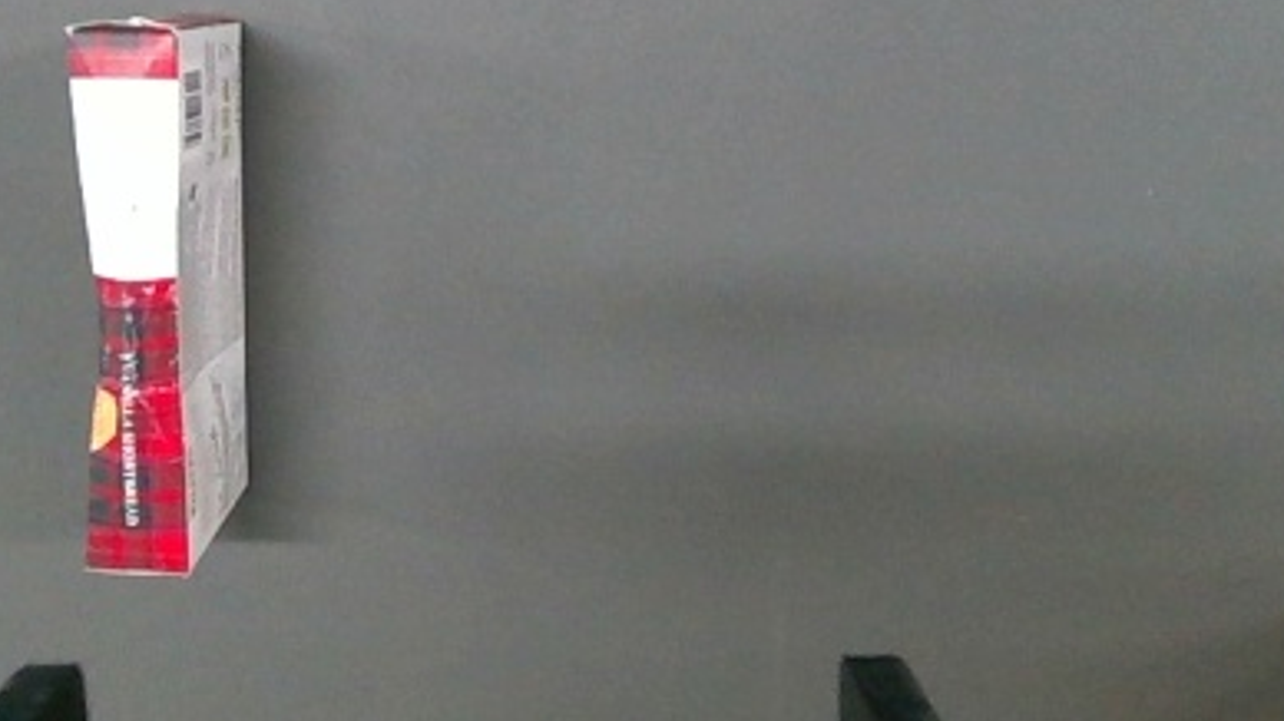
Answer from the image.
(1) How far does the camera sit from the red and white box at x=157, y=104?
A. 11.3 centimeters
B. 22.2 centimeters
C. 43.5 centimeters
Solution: C
